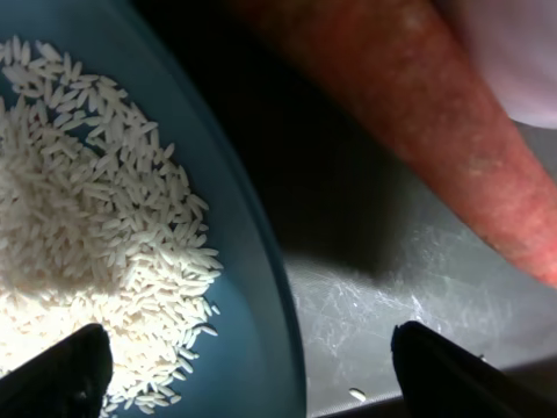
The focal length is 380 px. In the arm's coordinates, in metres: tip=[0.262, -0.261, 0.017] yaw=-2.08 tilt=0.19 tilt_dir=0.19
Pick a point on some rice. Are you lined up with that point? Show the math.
Rice: pixel (41, 230)
Where the gripper would land: (252, 309)
Offset right in the picture ≈ -0.061 m
Offset up in the picture ≈ 0.022 m
Picture right, in the arm's axes = (cos(yaw), sin(yaw)) = (cos(-2.08), sin(-2.08)) = (-0.487, -0.873)
Picture up, in the arm's axes = (-sin(yaw), cos(yaw)) = (0.873, -0.487)
Move = offset right · picture right + offset up · picture up = -0.061 · (-0.487, -0.873) + 0.022 · (0.873, -0.487) = (0.049, 0.043) m
Goal = tip + move = (0.262, -0.261) + (0.049, 0.043) = (0.311, -0.218) m
Distance to move = √(0.049² + 0.043²) = 0.065 m
Lined up (within 0.02 m)? 0.065 ≥ 0.02, so no
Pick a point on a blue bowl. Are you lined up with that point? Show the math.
Blue bowl: pixel (247, 381)
Where the gripper would land: (252, 309)
Offset right in the picture ≈ -0.001 m
Offset up in the picture ≈ -0.028 m
Picture right, in the arm's axes = (cos(yaw), sin(yaw)) = (cos(-2.08), sin(-2.08)) = (-0.487, -0.873)
Picture up, in the arm's axes = (-sin(yaw), cos(yaw)) = (0.873, -0.487)
Move = offset right · picture right + offset up · picture up = -0.001 · (-0.487, -0.873) + (-0.028) · (0.873, -0.487) = (-0.024, 0.015) m
Goal = tip + move = (0.262, -0.261) + (-0.024, 0.015) = (0.238, -0.246) m
Distance to move = √((-0.024)² + 0.015²) = 0.028 m
Lined up (within 0.02 m)? 0.028 ≥ 0.02, so no
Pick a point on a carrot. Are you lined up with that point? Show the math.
Carrot: pixel (374, 48)
Where the gripper would land: (252, 309)
Offset right in the picture ≈ 0.024 m
Offset up in the picture ≈ 0.068 m
Picture right, in the arm's axes = (cos(yaw), sin(yaw)) = (cos(-2.08), sin(-2.08)) = (-0.487, -0.873)
Picture up, in the arm's axes = (-sin(yaw), cos(yaw)) = (0.873, -0.487)
Move = offset right · picture right + offset up · picture up = 0.024 · (-0.487, -0.873) + 0.068 · (0.873, -0.487) = (0.048, -0.054) m
Goal = tip + move = (0.262, -0.261) + (0.048, -0.054) = (0.310, -0.315) m
Distance to move = √(0.048² + (-0.054)²) = 0.072 m
Lined up (within 0.02 m)? 0.072 ≥ 0.02, so no
